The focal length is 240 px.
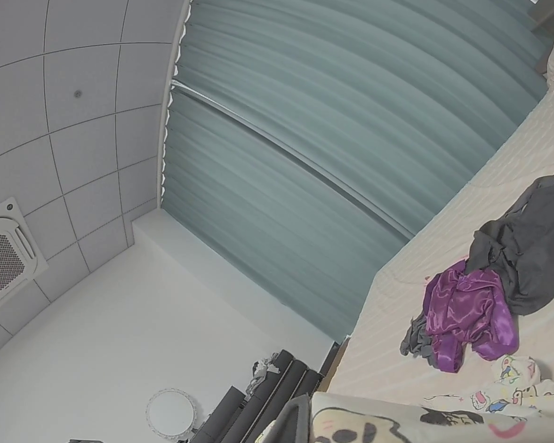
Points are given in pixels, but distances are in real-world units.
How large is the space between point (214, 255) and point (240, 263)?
1.159ft

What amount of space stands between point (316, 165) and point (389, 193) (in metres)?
0.564

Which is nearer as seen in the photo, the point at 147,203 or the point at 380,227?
the point at 380,227

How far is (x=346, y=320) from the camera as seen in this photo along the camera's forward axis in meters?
2.352

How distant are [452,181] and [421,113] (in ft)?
1.541

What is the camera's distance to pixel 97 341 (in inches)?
82.04

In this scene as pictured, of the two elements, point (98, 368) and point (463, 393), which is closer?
point (463, 393)

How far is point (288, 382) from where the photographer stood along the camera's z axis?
206.9 centimetres

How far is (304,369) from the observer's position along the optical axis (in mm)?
2213

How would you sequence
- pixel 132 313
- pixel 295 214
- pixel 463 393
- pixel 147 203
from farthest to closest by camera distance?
pixel 147 203 > pixel 132 313 > pixel 295 214 > pixel 463 393

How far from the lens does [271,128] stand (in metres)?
1.899

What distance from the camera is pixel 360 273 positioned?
6.656 ft

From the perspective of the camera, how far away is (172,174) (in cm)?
279.6

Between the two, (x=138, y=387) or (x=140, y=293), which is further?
(x=140, y=293)

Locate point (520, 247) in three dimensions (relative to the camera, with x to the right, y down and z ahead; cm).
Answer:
(45.9, 2.4, 32.8)

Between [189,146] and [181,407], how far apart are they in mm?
2589

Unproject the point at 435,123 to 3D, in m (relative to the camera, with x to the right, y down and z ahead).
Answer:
(0.931, -0.638, 1.291)

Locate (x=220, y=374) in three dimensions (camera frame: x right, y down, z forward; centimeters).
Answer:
(-64.5, 158.8, 224.4)

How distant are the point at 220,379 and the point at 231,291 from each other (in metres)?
0.970

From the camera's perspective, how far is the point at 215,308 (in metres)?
2.662

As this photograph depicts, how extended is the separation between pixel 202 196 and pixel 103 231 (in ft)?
4.034

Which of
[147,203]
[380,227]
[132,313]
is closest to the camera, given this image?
[380,227]

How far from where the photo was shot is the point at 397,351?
24.47 inches
